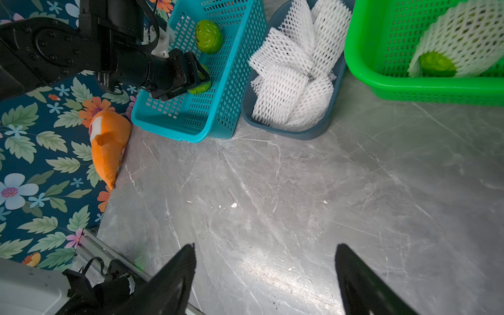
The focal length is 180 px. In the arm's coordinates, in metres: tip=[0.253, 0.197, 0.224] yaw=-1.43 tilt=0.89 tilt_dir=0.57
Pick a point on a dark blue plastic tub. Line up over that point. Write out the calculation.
Dark blue plastic tub: pixel (310, 134)
Where the gripper would land: (324, 230)
Offset right in the picture ~ 0.003 m
Offset up in the picture ~ 0.132 m
Picture right, in the arm's axes = (cos(yaw), sin(yaw)) = (cos(-1.43), sin(-1.43)) = (0.140, -0.990)
Picture up, in the arm's axes = (-sin(yaw), cos(yaw)) = (0.990, 0.140)
Move = offset right * picture right + offset up * picture up = 0.003 * (0.140, -0.990) + 0.132 * (0.990, 0.140) = (0.131, 0.016) m
Target = tip + move = (0.253, 0.197) + (0.131, 0.016) = (0.384, 0.213) m
Length of the move = sqrt(0.131**2 + 0.016**2) = 0.132 m
Lined up already (within 0.02 m)? 0.132 >= 0.02, so no
